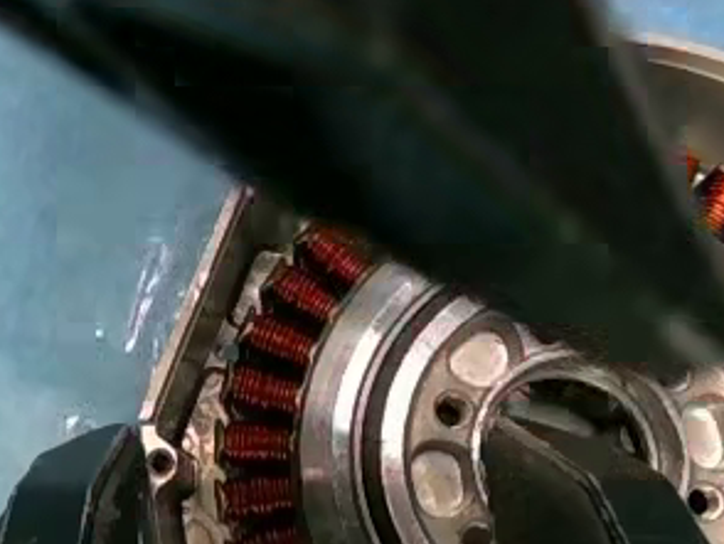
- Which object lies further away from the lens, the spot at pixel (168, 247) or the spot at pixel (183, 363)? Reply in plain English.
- The farther one is the spot at pixel (168, 247).
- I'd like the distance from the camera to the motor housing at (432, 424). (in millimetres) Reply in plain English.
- Roughly 111 millimetres.
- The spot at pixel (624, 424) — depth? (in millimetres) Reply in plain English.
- That's 115 millimetres.
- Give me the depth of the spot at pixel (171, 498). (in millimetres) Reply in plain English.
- About 109 millimetres.
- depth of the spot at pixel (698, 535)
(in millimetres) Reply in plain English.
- I'd estimate 76 millimetres.
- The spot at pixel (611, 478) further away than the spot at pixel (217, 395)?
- No.
